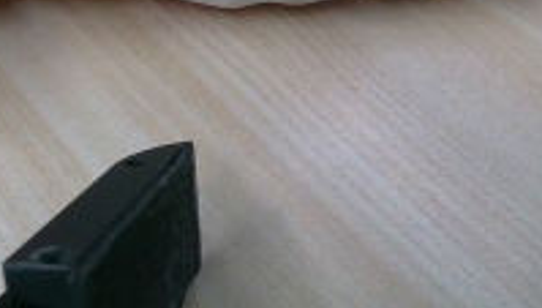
Of the point at [175, 156] and the point at [347, 55], the more distant from the viewpoint is the point at [347, 55].
Measured from the camera, the point at [339, 132] is 4.5 inches away.
From where the picture was taken, the point at [96, 170] is about 4.7 inches away.
From the lens, the point at [145, 80] is about 5.0 inches away.
The point at [260, 14] appears at a camera distance of 5.1 inches.
The point at [355, 85] sits 4.7 inches from the camera.
